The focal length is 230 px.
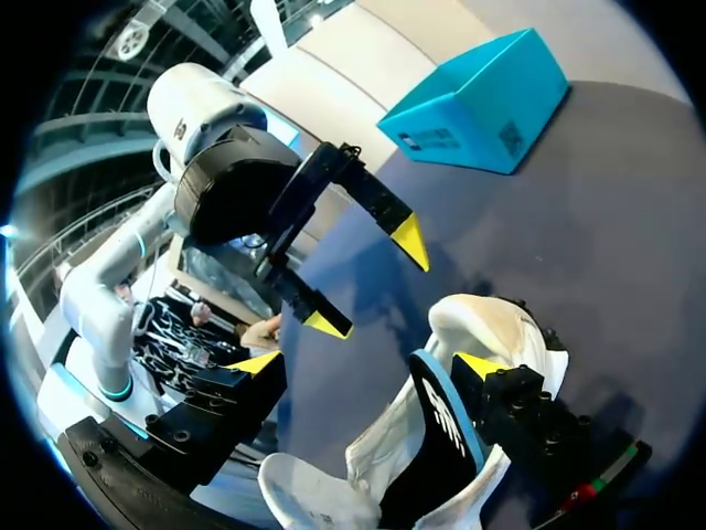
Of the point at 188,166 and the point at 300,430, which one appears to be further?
the point at 300,430

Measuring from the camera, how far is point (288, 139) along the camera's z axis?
142.5 cm

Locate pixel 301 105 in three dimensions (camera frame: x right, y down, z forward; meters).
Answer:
(-0.519, -1.281, 1.406)

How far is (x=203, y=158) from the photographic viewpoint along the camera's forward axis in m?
0.091

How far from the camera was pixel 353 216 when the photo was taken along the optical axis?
27.42 inches

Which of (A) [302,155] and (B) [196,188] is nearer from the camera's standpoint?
(B) [196,188]

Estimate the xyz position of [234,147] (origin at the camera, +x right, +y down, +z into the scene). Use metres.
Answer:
(-0.076, -0.070, 0.102)

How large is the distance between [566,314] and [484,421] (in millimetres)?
148

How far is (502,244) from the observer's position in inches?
9.24

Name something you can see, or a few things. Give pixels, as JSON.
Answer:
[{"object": "insole", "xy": [441, 425]}]

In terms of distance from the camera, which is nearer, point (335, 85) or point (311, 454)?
point (311, 454)

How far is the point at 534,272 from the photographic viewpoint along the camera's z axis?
7.34 inches

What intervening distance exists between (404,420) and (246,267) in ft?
7.982

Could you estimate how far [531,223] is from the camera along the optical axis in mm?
212

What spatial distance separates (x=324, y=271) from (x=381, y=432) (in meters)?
0.551

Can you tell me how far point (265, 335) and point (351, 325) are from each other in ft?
6.022

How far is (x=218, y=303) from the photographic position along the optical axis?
7.580 ft

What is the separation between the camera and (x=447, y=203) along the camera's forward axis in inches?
14.12
